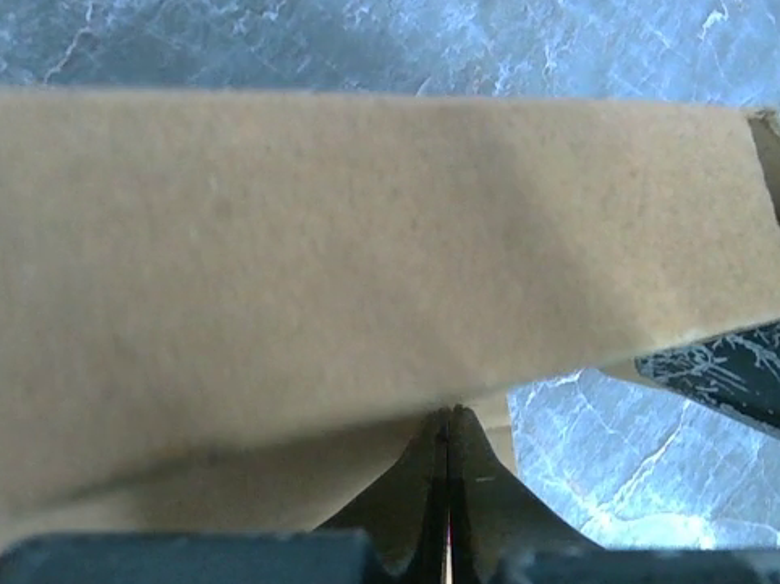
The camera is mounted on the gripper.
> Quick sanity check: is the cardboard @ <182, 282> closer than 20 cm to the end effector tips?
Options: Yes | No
Yes
